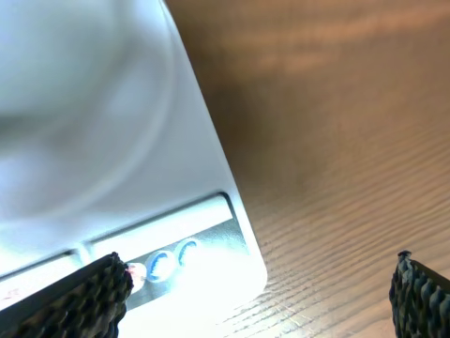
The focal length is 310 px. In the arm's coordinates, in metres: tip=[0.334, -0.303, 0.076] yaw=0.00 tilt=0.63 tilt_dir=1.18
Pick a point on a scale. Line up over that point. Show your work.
Scale: at (194, 178)
Where the gripper would land: (228, 248)
Error right in the image ≈ -0.018 m
Error up in the image ≈ 0.035 m
Image right, in the arm's axes = (cos(yaw), sin(yaw)) = (cos(0.00), sin(0.00)) = (1.000, 0.000)
Image up, in the arm's axes = (-sin(yaw), cos(yaw)) = (0.000, 1.000)
Move = error right · image right + error up · image up = -0.018 · (1.000, 0.000) + 0.035 · (0.000, 1.000) = (-0.018, 0.035) m
New position = tip + move = (0.334, -0.303) + (-0.018, 0.035) = (0.316, -0.268) m
Length of the move = √((-0.018)² + 0.035²) = 0.039 m
Lined up before the move (within 0.02 m)? 0.039 ≥ 0.02, so no
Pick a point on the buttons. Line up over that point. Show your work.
Buttons: at (172, 265)
Where the gripper would land: (228, 248)
Error right in the image ≈ -0.027 m
Error up in the image ≈ -0.008 m
Image right, in the arm's axes = (cos(yaw), sin(yaw)) = (cos(0.00), sin(0.00)) = (1.000, 0.000)
Image up, in the arm's axes = (-sin(yaw), cos(yaw)) = (0.000, 1.000)
Move = error right · image right + error up · image up = -0.027 · (1.000, 0.000) + (-0.008) · (0.000, 1.000) = (-0.027, -0.008) m
New position = tip + move = (0.334, -0.303) + (-0.027, -0.008) = (0.307, -0.311) m
Length of the move = √((-0.027)² + (-0.008)²) = 0.028 m
Lined up before the move (within 0.02 m)? 0.028 ≥ 0.02, so no
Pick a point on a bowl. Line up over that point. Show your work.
Bowl: at (37, 56)
Where the gripper would land: (228, 248)
Error right in the image ≈ -0.082 m
Error up in the image ≈ 0.079 m
Image right, in the arm's axes = (cos(yaw), sin(yaw)) = (cos(0.00), sin(0.00)) = (1.000, 0.000)
Image up, in the arm's axes = (-sin(yaw), cos(yaw)) = (0.000, 1.000)
Move = error right · image right + error up · image up = -0.082 · (1.000, 0.000) + 0.079 · (0.000, 1.000) = (-0.082, 0.079) m
New position = tip + move = (0.334, -0.303) + (-0.082, 0.079) = (0.252, -0.224) m
Length of the move = √((-0.082)² + 0.079²) = 0.114 m
Lined up before the move (within 0.02 m)? 0.114 ≥ 0.02, so no
